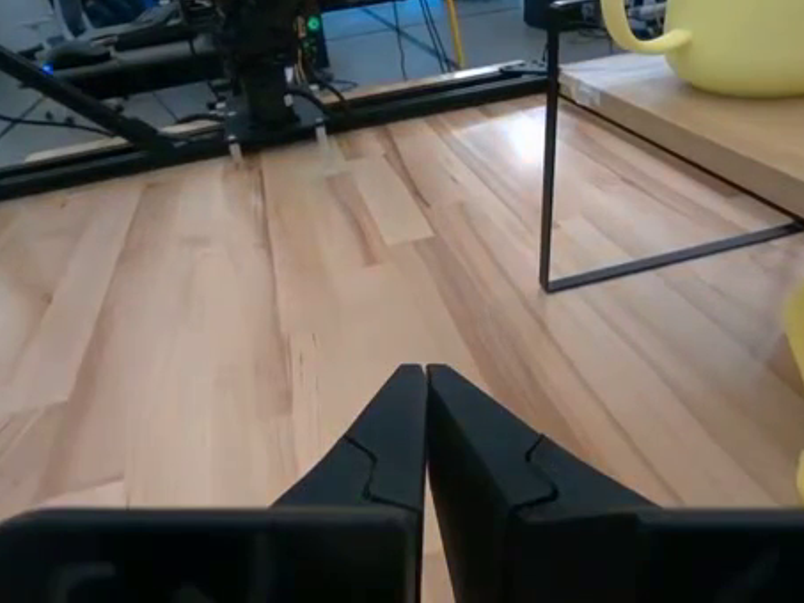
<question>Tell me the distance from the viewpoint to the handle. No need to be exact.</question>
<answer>0.23m</answer>
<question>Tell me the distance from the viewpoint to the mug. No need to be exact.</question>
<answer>0.21m</answer>
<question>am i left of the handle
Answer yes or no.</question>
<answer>yes</answer>
